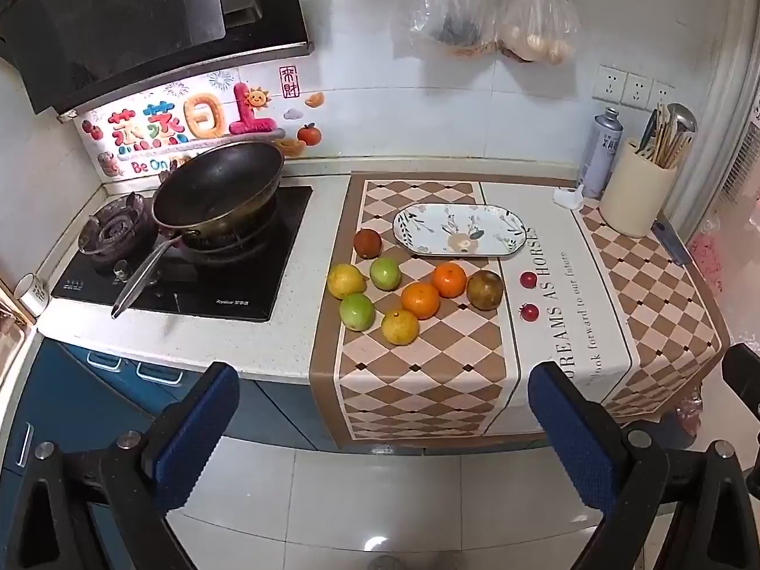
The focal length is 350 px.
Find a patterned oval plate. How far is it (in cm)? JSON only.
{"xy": [442, 230], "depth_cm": 74.1}
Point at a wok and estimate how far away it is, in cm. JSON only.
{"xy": [219, 188], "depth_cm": 77.2}
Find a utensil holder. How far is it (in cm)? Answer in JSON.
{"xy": [636, 191], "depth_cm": 64.3}
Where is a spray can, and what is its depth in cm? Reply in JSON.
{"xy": [608, 129], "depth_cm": 68.5}
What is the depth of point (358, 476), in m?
1.07
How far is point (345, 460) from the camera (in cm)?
111.6
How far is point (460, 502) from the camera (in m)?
0.99
